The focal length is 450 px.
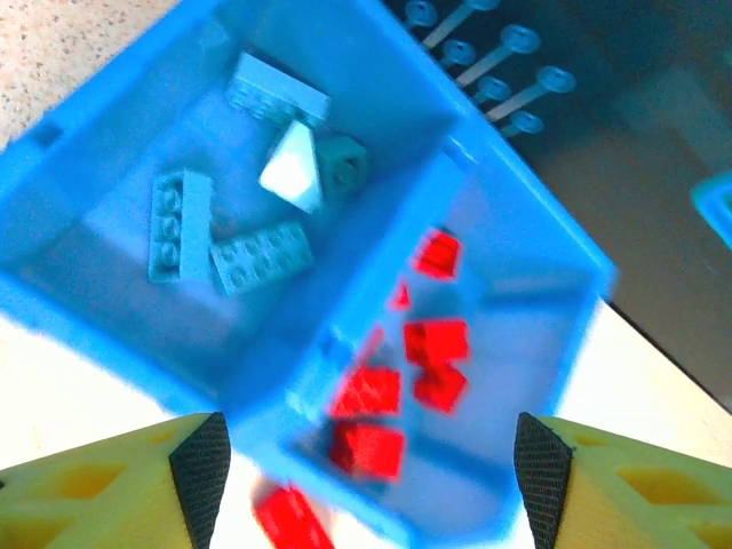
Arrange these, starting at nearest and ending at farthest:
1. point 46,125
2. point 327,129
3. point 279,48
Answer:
point 46,125
point 279,48
point 327,129

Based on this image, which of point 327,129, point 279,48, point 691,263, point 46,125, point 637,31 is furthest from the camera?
point 691,263

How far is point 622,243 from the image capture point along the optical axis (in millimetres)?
402

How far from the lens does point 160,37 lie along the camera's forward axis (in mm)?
191

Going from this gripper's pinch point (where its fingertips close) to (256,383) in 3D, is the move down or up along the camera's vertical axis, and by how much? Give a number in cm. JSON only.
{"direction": "down", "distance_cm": 2.3}

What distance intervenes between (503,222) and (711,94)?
140mm

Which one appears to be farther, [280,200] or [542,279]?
[542,279]

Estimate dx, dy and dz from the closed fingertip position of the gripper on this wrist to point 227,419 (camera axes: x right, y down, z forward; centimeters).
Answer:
(-7.2, 4.0, 13.4)

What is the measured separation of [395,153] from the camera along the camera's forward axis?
0.32 meters

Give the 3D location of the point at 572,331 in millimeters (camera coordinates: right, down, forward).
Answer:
(141, 39, 303)

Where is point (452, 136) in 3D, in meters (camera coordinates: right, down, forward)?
(0.051, -0.081, 0.262)

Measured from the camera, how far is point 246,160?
312mm

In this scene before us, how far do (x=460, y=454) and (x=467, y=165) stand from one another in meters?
0.19

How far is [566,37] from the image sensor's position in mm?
268

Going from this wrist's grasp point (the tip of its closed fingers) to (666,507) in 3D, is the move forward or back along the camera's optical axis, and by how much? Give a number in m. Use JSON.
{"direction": "back", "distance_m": 0.035}

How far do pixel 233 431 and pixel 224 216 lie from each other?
14.4 centimetres

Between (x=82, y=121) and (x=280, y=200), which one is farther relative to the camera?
(x=280, y=200)

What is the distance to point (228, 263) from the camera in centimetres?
27.9

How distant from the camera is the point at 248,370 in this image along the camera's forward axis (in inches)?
10.23

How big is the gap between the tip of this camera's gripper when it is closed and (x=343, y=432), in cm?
22.9

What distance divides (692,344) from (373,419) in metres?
0.39

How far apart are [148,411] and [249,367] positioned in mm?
73

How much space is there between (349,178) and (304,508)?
23.1 cm

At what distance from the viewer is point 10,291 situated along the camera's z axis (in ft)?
0.66

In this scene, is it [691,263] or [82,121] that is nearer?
[82,121]

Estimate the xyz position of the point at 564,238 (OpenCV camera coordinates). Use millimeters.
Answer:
(139, -25, 310)

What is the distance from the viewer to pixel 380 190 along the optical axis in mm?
302
